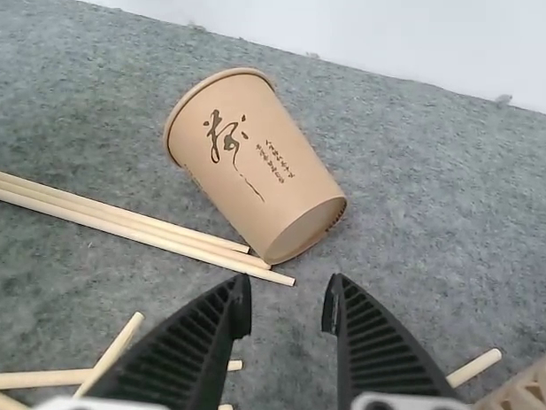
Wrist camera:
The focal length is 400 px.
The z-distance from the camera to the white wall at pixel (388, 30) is 379 millimeters.
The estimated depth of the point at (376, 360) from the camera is 94 millimeters.
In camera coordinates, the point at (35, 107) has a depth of 279 millimeters.
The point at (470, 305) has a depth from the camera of 220 millimeters.
